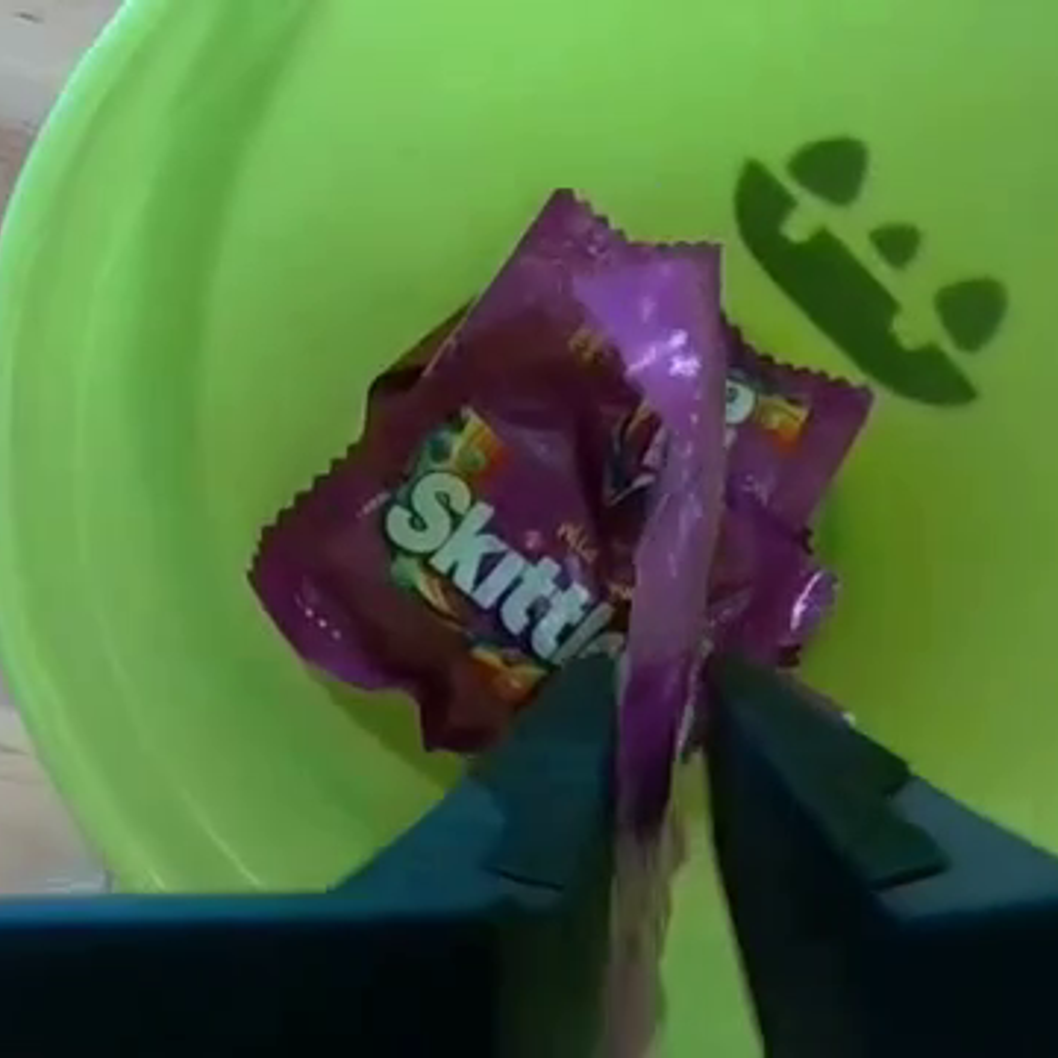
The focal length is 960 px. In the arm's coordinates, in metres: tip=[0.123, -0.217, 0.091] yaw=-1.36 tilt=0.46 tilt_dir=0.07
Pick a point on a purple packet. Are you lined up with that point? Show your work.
Purple packet: at (562, 530)
Where the gripper would land: (589, 660)
Gap right in the picture ≈ -0.011 m
Gap up in the picture ≈ 0.020 m
Picture right, in the arm's axes = (cos(yaw), sin(yaw)) = (cos(-1.36), sin(-1.36)) = (0.209, -0.978)
Picture up, in the arm's axes = (-sin(yaw), cos(yaw)) = (0.978, 0.209)
Move = gap right * picture right + gap up * picture up = -0.011 * (0.209, -0.978) + 0.020 * (0.978, 0.209) = (0.017, 0.015) m
Target = tip + move = (0.123, -0.217) + (0.017, 0.015) = (0.140, -0.202) m
Distance to move = sqrt(0.017^2 + 0.015^2) = 0.023 m
Lined up (within 0.02 m)? 0.023 >= 0.02, so no
